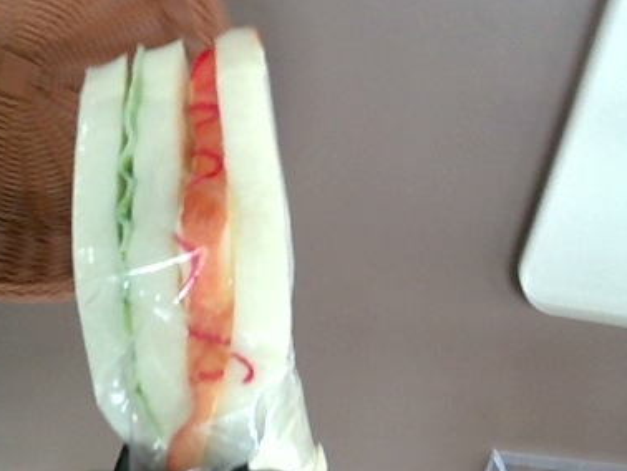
(1) Quick one: depth of the sandwich located at (184, 262)? Measure in millimetres. Roughly is fine. Just the number.
Solution: 123
(2) Which one is deeper in the image, the point at (312, 448) or the point at (345, 342)?
Solution: point at (345, 342)
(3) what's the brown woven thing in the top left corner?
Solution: a wicker basket
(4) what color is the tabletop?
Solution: greyish brown
(5) Farther one, the point at (133, 339) or the point at (556, 299)?
Solution: point at (556, 299)
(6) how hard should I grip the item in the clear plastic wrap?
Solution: gently, it's soft and squashes easily
